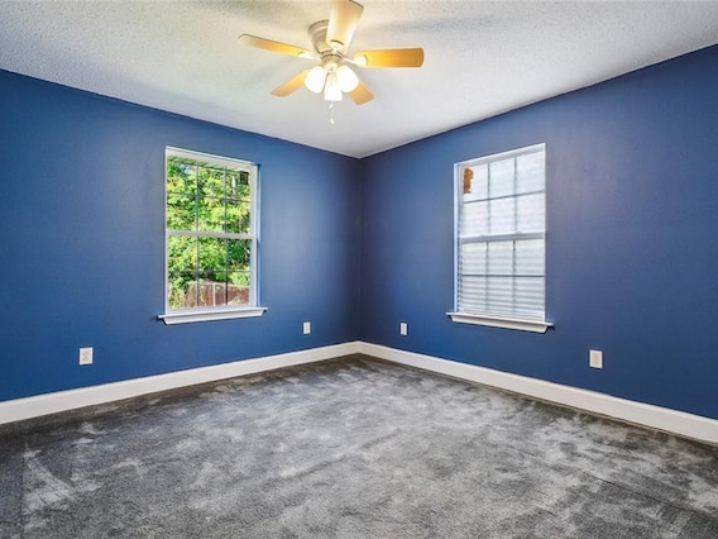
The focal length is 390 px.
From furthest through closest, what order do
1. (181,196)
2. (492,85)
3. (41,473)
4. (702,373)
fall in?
(181,196) → (492,85) → (702,373) → (41,473)

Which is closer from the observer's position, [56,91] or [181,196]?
[56,91]

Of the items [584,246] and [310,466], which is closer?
[310,466]

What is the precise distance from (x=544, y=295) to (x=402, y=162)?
6.80ft

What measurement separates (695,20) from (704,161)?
2.60 feet

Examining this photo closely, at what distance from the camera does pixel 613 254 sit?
9.06ft

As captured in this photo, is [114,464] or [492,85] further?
[492,85]

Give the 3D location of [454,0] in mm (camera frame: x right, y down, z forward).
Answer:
(475, -1334, 1944)

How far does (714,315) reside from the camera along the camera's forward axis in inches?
92.2

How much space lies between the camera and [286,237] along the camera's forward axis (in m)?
4.19

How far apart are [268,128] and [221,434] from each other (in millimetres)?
2756

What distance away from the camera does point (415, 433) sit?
8.12ft

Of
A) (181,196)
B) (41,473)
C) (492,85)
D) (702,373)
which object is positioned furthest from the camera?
(181,196)

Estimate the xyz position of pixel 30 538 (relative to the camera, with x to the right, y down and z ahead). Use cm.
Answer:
(-125, 102, 151)

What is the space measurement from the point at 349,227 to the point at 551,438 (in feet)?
10.2

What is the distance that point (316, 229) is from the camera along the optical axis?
444 centimetres

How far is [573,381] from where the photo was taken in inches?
117

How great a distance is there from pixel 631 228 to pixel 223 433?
3.03m

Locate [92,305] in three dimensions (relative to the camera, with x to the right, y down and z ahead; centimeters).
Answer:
(-204, 28, 302)

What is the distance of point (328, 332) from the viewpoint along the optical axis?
454cm

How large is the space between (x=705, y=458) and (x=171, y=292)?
12.7 feet

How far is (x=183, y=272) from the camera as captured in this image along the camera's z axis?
139 inches

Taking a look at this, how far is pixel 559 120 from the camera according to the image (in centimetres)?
306
